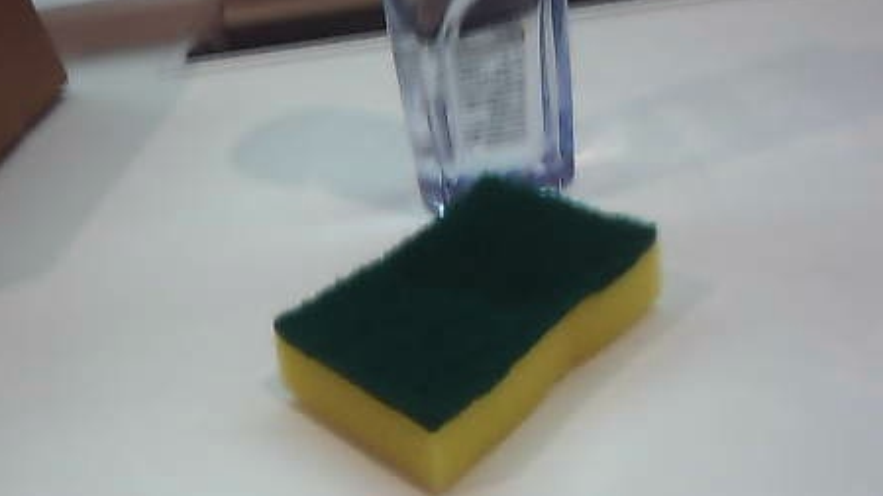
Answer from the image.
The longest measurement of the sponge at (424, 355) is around 10.7 cm.
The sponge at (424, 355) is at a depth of 25.0 cm.
